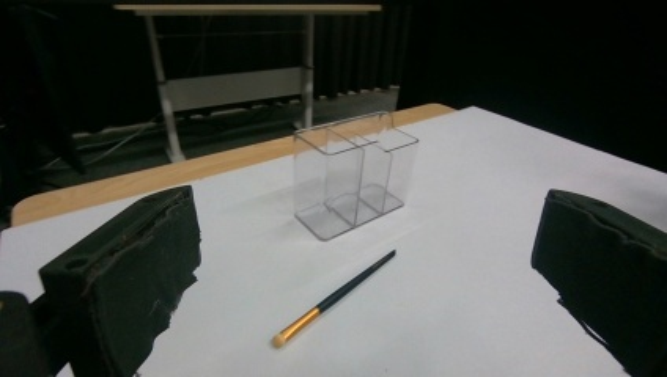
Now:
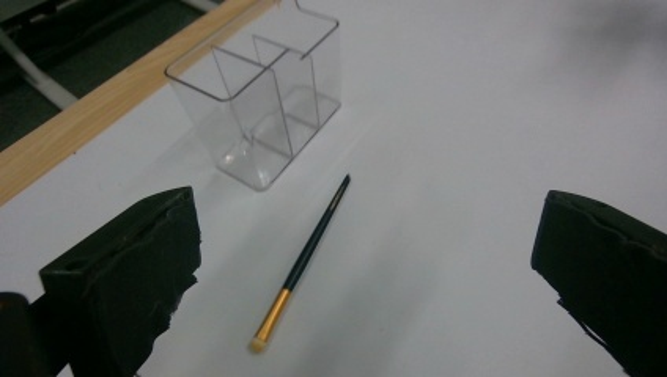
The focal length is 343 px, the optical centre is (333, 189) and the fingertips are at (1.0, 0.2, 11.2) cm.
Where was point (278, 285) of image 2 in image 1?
[312, 305]
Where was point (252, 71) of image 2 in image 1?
[349, 145]
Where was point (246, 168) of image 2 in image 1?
[316, 222]
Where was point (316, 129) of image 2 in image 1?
[379, 214]
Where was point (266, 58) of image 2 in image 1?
[360, 142]
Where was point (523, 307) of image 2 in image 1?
out of view
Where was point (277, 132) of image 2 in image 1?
[349, 208]
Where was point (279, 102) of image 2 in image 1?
[358, 188]
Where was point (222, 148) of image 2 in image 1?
[305, 205]
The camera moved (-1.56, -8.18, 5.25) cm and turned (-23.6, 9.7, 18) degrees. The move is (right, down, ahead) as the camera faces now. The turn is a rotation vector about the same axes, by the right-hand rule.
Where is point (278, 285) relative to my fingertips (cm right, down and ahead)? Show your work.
Same point in image 1: (312, 305)
Lens distortion: small
Corrected for the turn = (312, 305) rotated by (23.6, -9.7, -18) degrees = (270, 172)
Shift in y = 172 - 285 = -113 px
Pixels from centre = 172 - 189 = -17 px
Depth = (focal length · move down - pixels from centre · move ahead) / shift = (343 · (-8.18) - (-17) · 5.25) / (-113) = (-2805.74 - (-89.25)) / (-113) = -2716.49 / (-113) = 24.0 cm
Right of the camera = (x - centre x) · depth / focal length = (278 - 333) · 24.0 / 343 = -3.8 cm
Down from the camera = (y - centre y) · depth / focal length = (285 - 189) · 24.0 / 343 = 6.7 cm
Offset = (right, down, depth) - fingertips = (-3.8, 6.7, 24.0) - (1.0, 0.2, 11.2) = (-4.8, 6.5, 12.8) cm
Between the fingers? no
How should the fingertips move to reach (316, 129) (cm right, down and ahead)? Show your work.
Same point in image 1: (379, 214)
Lens distortion: small
Corrected for the turn = (379, 214) rotated by (23.6, -9.7, -18) degrees = (304, 63)
Shift in y = 63 - 129 = -66 px
Pixels from centre = 63 - 189 = -126 px
Depth = (focal length · move down - pixels from centre · move ahead) / shift = (343 · (-8.18) - (-126) · 5.25) / (-66) = (-2805.74 - (-661.5)) / (-66) = -2144.24 / (-66) = 32.5 cm
Right of the camera = (x - centre x) · depth / focal length = (316 - 333) · 32.5 / 343 = -1.6 cm
Down from the camera = (y - centre y) · depth / focal length = (129 - 189) · 32.5 / 343 = -5.7 cm
Offset = (right, down, depth) - fingertips = (-1.6, -5.7, 32.5) - (1.0, 0.2, 11.2) = (-2.6, -5.9, 21.3) cm
Between the fingers? no
